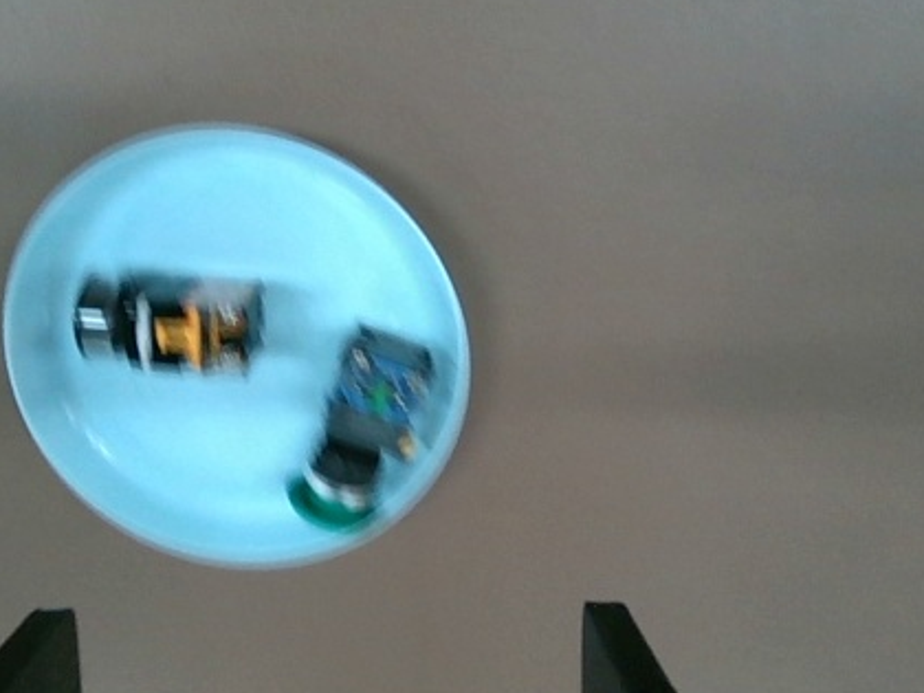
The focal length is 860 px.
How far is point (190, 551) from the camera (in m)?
0.368
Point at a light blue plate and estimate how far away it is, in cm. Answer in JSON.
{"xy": [190, 456], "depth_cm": 37.0}
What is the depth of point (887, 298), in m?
0.339
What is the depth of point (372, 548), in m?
0.385
